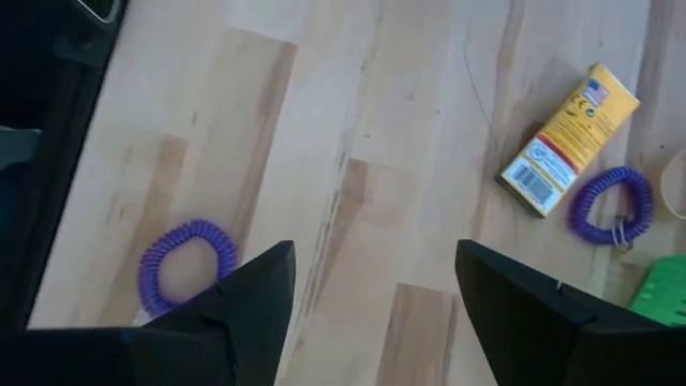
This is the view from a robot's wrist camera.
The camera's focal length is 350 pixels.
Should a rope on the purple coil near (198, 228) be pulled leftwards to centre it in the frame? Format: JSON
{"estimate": "no"}
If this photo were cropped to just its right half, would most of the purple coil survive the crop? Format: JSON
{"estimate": "no"}
